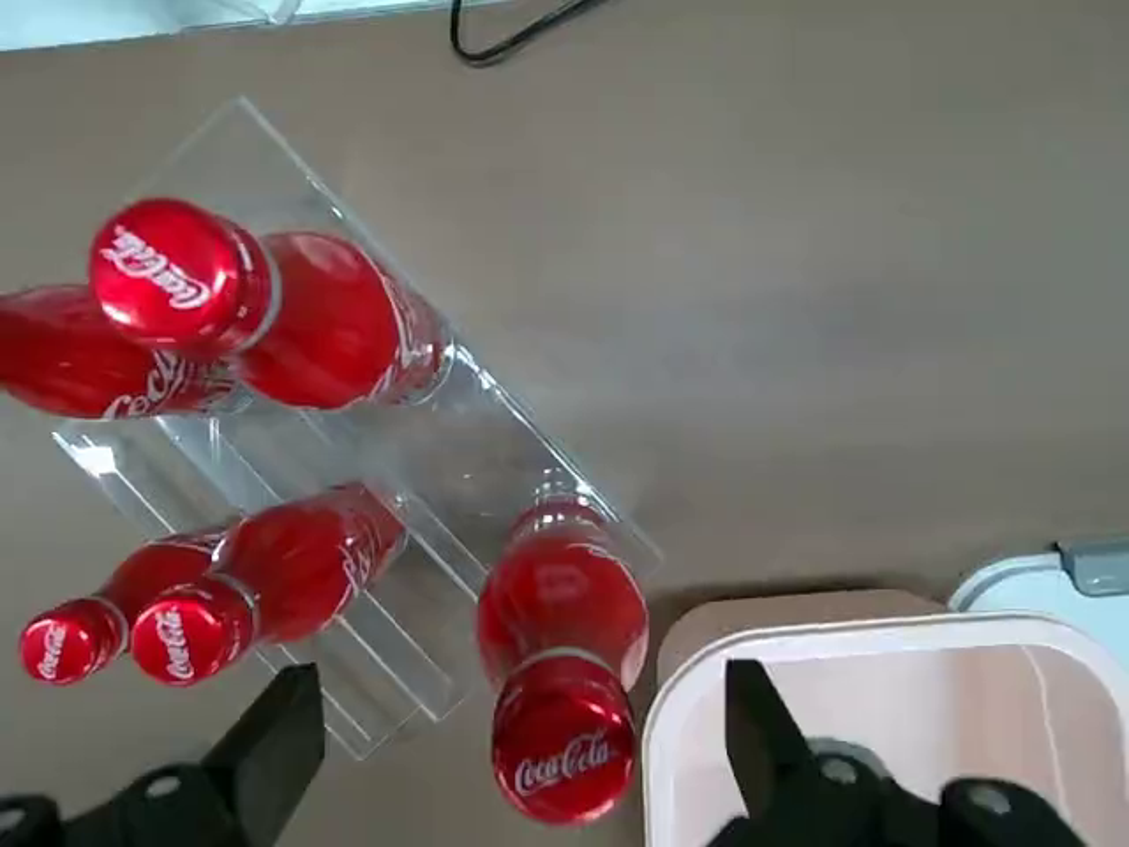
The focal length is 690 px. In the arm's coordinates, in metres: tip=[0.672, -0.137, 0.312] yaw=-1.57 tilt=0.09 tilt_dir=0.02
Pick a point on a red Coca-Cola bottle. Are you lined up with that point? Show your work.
Red Coca-Cola bottle: at (295, 560)
Going straight down, the gripper lands at: (529, 665)
Error right in the picture ~ -0.089 m
Error up in the picture ~ 0.005 m
Picture right, in the arm's axes = (cos(yaw), sin(yaw)) = (cos(-1.57), sin(-1.57)) = (0.001, -1.000)
Picture up, in the arm's axes = (-sin(yaw), cos(yaw)) = (1.000, 0.001)
Move = error right * picture right + error up * picture up = -0.089 * (0.001, -1.000) + 0.005 * (1.000, 0.001) = (0.005, 0.089) m
Goal = tip + move = (0.672, -0.137) + (0.005, 0.089) = (0.677, -0.048) m
Length of the move = sqrt(0.005**2 + 0.089**2) = 0.089 m
Lined up (within 0.02 m)? 0.089 >= 0.02, so no
